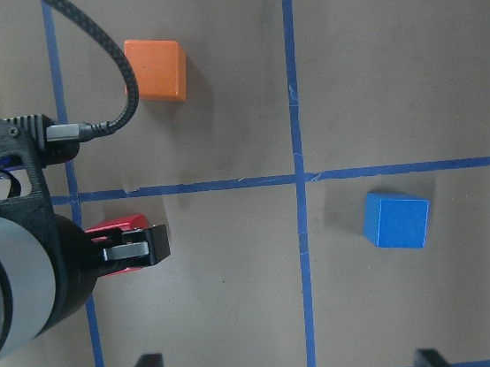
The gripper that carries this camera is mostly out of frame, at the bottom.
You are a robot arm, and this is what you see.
The distance separating the blue block from the fingertips is 27.8 centimeters.
